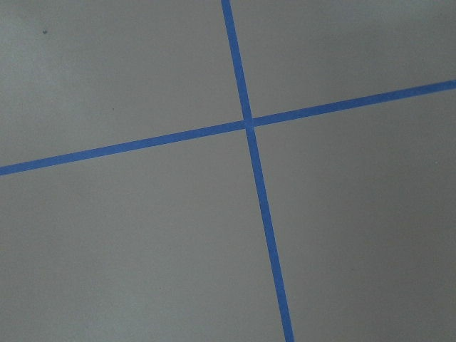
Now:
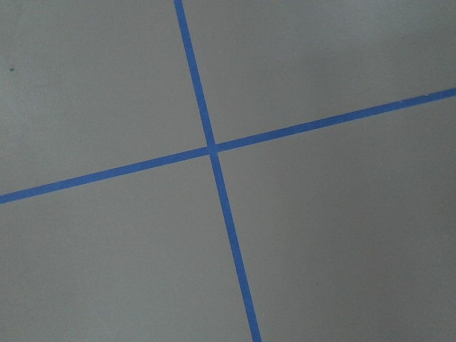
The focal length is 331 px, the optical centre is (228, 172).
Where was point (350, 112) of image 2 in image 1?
[397, 91]
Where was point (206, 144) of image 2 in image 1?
[242, 118]
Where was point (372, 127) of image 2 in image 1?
[420, 107]
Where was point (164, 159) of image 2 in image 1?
[198, 132]
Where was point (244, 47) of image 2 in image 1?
[287, 16]
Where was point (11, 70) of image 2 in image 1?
[44, 32]
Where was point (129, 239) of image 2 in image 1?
[159, 212]
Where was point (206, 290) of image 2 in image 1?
[236, 268]
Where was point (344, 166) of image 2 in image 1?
[387, 147]
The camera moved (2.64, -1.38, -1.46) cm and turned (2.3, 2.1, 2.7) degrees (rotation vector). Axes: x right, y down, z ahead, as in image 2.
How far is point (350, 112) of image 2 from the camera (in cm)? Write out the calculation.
In image 1: (397, 91)
Lens distortion: small
With the camera's turn undone = (397, 91) rotated by (-2.3, -2.1, -2.7) degrees = (377, 99)
Parallax in x = 377 − 350 = 27 px
Pixels from centre = 377 − 228 = 149 px
Depth = (focal length × move right − pixels from centre × move ahead) / parallax = (331 × 2.64 − 149 × (-1.46)) / 27 = (873.84 − (-217.54)) / 27 = 1091.38 / 27 = 40.4 cm
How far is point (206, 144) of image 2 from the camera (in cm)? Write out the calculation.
In image 1: (242, 118)
Lens distortion: small
With the camera's turn undone = (242, 118) rotated by (-2.3, -2.1, -2.7) degrees = (228, 131)
Parallax in x = 228 − 206 = 22 px
Pixels from centre = 228 − 228 = 0 px
Depth = (focal length × move right − pixels from centre × move ahead) / parallax = (331 × 2.64 − 0 × (-1.46)) / 22 = (873.84 − 0) / 22 = 873.84 / 22 = 39.7 cm
